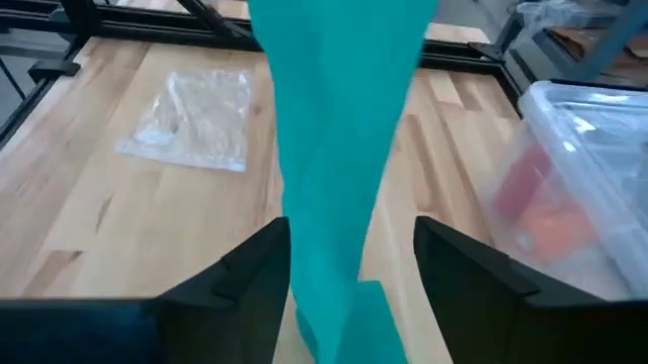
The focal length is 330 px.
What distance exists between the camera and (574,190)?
251 millimetres

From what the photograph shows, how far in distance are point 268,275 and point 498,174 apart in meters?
0.387

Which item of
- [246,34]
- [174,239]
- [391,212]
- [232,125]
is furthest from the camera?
[246,34]

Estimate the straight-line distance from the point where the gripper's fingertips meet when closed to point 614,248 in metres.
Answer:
0.221

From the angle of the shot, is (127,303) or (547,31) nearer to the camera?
(127,303)

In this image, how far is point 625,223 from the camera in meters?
0.221

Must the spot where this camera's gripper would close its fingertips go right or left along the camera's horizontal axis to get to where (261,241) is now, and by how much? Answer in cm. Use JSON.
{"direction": "left", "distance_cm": 2.6}

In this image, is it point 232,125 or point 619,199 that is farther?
point 232,125

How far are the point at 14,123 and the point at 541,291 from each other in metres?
0.552

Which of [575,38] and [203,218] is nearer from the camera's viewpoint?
[203,218]

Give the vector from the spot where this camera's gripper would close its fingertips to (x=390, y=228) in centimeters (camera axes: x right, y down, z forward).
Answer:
(6.8, 3.7, 27.0)

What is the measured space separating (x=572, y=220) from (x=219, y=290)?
321 mm

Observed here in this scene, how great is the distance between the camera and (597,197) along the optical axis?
0.235 metres

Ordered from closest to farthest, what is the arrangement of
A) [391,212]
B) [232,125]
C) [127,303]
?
[127,303], [391,212], [232,125]

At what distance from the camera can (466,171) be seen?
45.3 cm

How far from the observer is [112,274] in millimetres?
306

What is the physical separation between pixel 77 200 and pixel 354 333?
1.054 feet

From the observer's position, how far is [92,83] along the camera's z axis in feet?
1.528

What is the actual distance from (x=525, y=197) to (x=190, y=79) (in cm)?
47.6

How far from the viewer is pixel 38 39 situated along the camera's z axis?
51.0cm

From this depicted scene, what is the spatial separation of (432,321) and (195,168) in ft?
1.029

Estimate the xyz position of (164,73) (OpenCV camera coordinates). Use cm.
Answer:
(-24.4, -16.5, 50.0)

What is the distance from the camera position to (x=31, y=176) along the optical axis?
0.359m

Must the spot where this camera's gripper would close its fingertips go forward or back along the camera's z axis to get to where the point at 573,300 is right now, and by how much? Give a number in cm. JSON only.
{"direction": "back", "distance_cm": 5.3}

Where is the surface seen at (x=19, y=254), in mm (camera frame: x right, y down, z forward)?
(-288, 71, 306)

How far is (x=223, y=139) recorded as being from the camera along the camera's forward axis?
16.97 inches

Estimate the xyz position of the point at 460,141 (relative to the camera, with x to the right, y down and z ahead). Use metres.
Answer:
(0.208, -0.059, 0.490)
